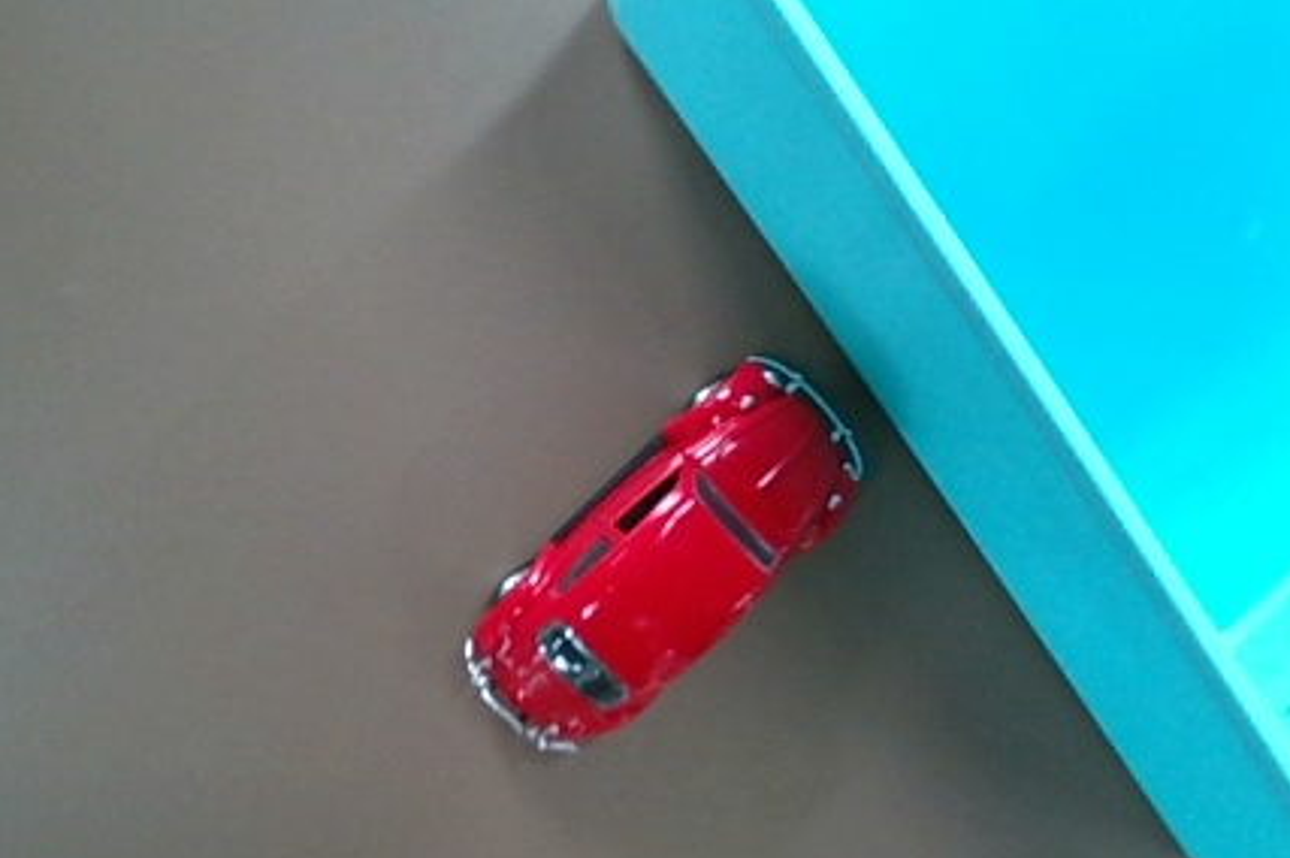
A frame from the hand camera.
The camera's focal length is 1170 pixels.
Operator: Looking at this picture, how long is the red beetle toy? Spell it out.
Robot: eleven centimetres
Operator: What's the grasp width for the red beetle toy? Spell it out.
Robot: four centimetres
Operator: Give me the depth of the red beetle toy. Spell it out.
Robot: twenty-seven centimetres
